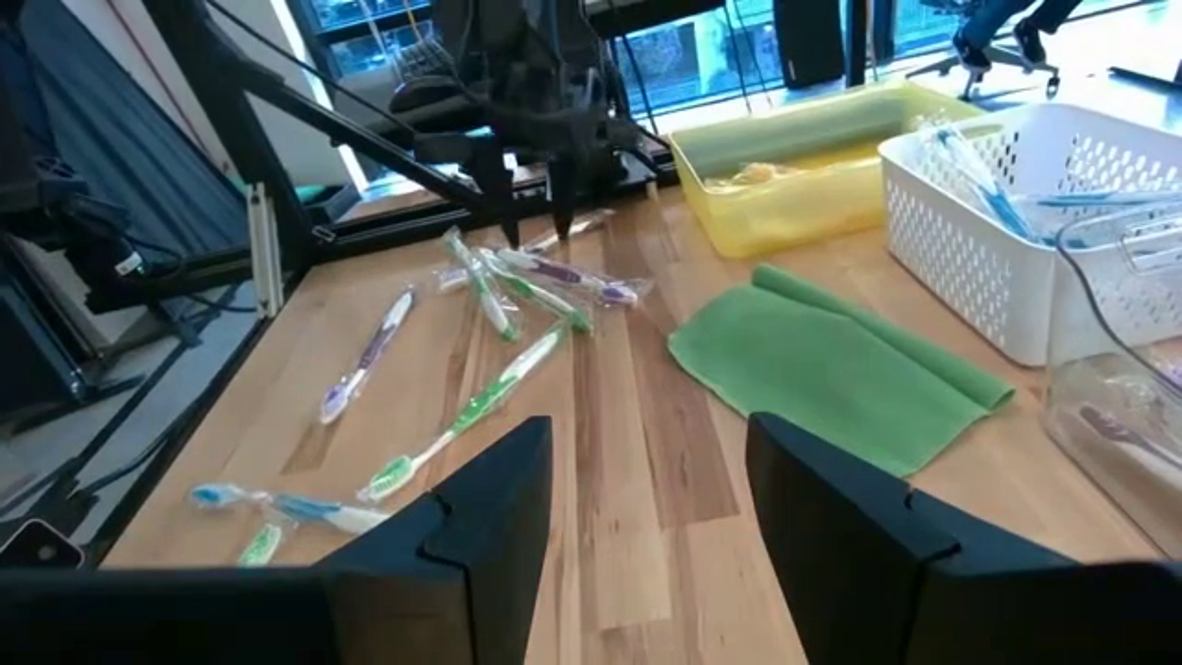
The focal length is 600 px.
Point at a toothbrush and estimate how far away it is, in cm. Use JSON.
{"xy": [399, 470], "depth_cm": 38.4}
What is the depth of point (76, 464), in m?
1.855
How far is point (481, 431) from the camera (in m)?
0.408
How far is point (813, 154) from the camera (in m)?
0.650
